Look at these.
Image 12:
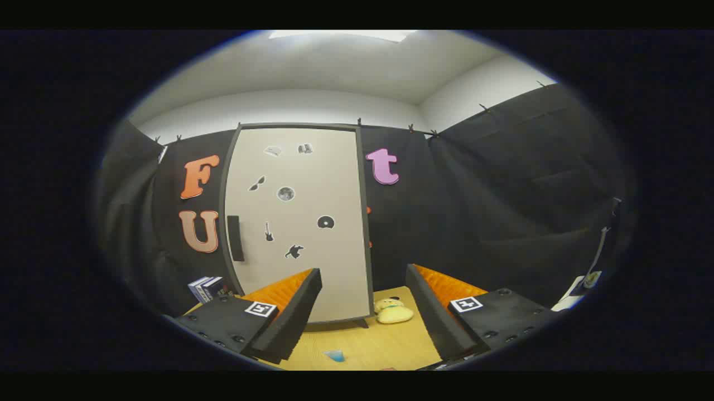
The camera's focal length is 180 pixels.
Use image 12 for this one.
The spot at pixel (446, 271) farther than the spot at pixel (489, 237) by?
9.0 in
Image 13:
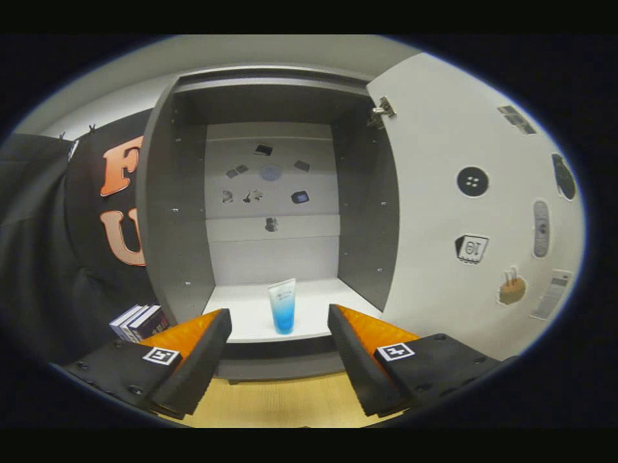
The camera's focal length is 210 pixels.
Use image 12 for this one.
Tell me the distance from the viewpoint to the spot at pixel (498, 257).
31.8 in
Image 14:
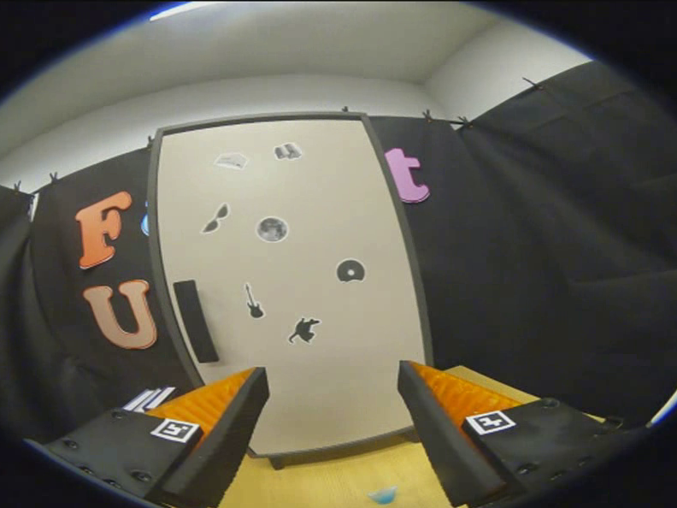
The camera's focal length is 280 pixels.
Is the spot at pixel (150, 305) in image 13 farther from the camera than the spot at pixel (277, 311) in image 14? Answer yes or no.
yes
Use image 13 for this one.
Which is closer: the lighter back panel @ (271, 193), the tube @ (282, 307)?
the tube
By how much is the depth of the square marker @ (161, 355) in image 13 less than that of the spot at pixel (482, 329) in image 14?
40.3 in
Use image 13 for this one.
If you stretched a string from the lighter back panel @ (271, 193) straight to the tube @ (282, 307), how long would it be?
15.2 in
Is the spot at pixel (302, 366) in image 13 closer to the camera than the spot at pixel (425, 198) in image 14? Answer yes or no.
yes
